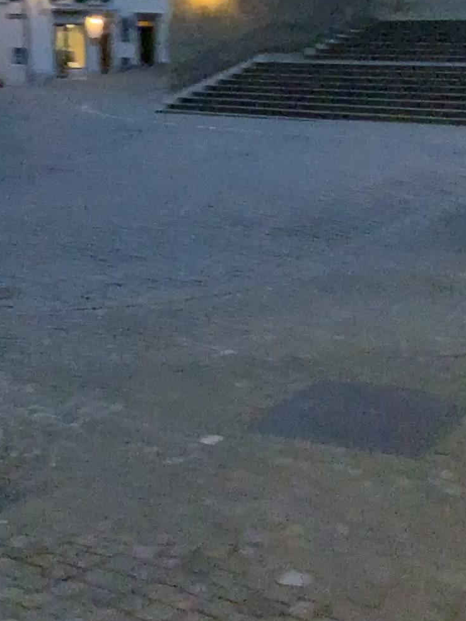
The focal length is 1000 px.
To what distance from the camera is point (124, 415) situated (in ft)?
15.1

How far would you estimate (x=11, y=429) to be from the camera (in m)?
4.45

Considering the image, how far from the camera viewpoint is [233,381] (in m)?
4.98

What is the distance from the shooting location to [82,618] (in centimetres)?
276

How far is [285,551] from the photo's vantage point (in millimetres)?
3186

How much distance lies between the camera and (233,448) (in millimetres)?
4147

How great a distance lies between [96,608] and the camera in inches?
111

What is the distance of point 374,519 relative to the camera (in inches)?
135

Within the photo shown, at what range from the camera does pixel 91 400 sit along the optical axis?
4.79 meters
